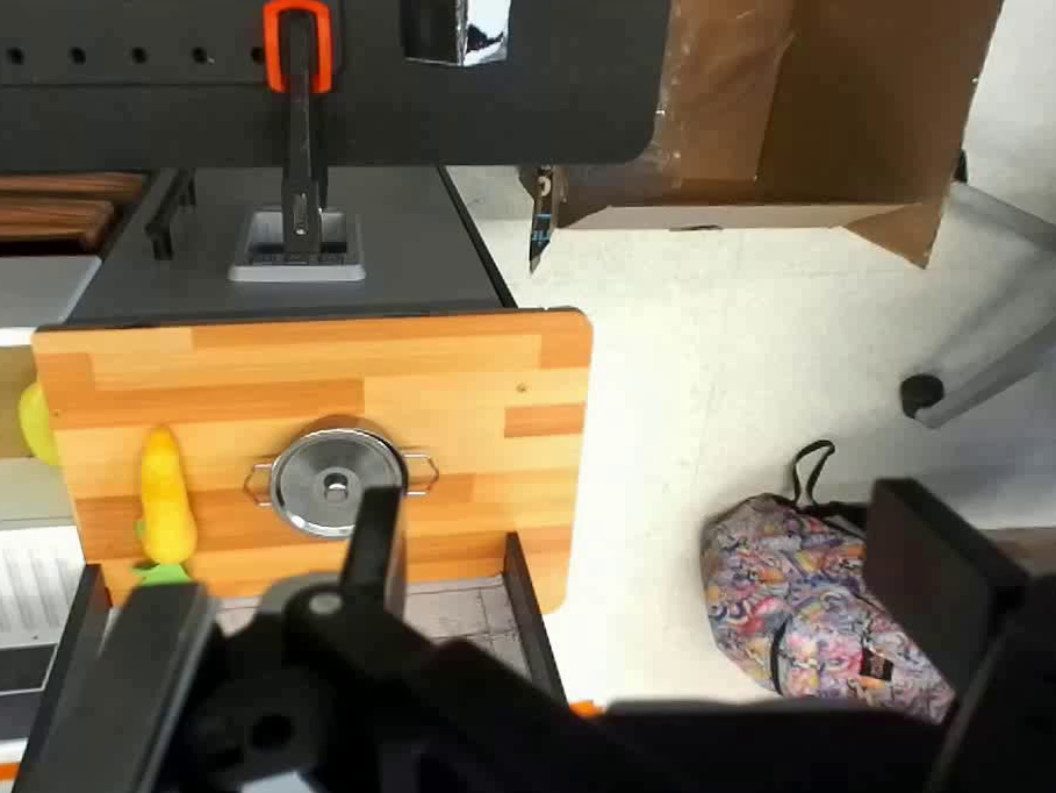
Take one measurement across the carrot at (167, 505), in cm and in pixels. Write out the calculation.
True size ≈ 10.2 cm
Edges: (167, 428), (167, 565)
Size in pixels = 565 − 428 = 137 px
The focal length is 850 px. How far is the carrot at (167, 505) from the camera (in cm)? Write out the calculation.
Depth = focal length × true size ÷ size in pixels = 850 × 10.2 ÷ 137 = 63.3 cm
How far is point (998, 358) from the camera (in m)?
1.373
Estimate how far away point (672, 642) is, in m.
1.590
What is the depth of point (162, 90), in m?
0.374
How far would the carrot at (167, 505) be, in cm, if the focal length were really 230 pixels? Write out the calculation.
Depth = focal length × true size ÷ size in pixels = 230 × 10.2 ÷ 137 = 17.1 cm
